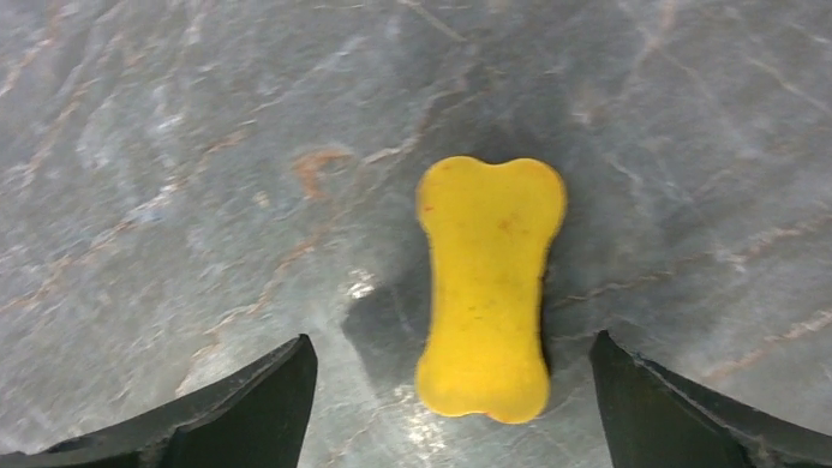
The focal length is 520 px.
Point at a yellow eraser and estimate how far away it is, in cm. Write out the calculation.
Pixel: (489, 204)
Edges: (477, 412), (494, 164)
Apparent span = sqrt((494 - 477)**2 + (412 - 164)**2) = 249 px
Real span ~ 6.9 cm
Depth = focal length * real span / apparent span = 520 * 6.9 / 249 = 14.4 cm
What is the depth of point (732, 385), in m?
0.15
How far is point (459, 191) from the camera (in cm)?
13.6
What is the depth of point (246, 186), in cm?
16.2
